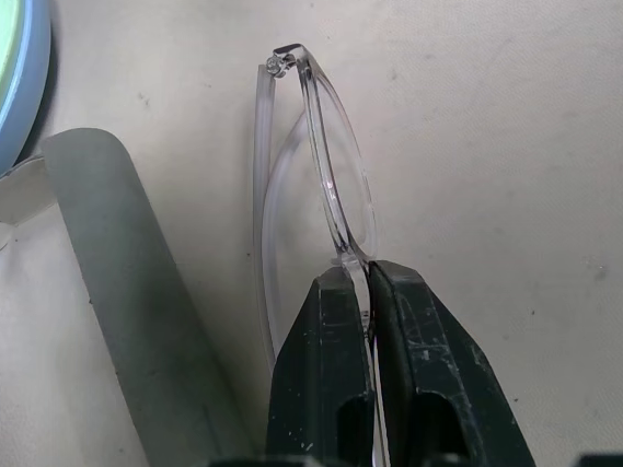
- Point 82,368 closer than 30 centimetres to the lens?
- Yes.
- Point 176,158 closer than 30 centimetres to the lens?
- Yes.
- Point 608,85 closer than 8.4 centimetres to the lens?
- No.
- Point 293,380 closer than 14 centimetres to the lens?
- Yes.
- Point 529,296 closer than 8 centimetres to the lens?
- No.
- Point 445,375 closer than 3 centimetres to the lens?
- No.
